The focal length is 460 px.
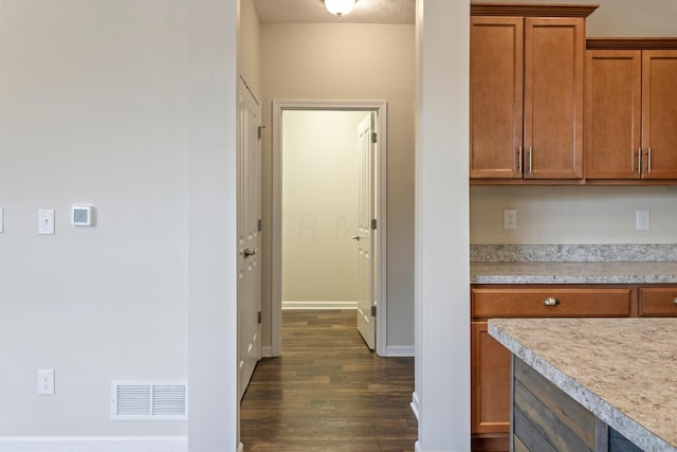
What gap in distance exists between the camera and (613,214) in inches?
109

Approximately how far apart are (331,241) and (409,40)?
2.62m

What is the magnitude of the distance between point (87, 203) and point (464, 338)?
1919 millimetres

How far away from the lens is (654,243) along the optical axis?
2.77 m

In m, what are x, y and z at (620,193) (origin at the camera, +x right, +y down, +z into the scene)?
(1.70, -0.20, 2.78)

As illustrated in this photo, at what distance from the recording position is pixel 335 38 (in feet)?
12.3

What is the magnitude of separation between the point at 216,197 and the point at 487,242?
160 centimetres

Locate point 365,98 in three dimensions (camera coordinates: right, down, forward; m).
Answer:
(0.22, -1.04, 3.76)

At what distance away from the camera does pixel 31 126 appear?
2221 mm

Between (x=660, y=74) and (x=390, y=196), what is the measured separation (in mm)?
1930

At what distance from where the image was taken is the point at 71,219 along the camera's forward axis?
2.23 meters

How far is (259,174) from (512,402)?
2.75 m

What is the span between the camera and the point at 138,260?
2.24m

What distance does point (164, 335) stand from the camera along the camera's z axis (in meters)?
2.24

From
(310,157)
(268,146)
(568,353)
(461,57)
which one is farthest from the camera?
(310,157)

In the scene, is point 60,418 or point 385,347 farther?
point 385,347

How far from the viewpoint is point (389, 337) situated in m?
3.79

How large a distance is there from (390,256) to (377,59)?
1.61 metres

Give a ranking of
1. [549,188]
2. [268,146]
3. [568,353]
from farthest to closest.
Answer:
[268,146], [549,188], [568,353]

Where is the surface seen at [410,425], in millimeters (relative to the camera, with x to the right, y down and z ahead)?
(410, 1124, 2596)

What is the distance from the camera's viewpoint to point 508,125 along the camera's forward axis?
92.5 inches

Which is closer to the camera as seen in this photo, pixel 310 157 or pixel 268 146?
pixel 268 146

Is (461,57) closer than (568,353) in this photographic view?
No
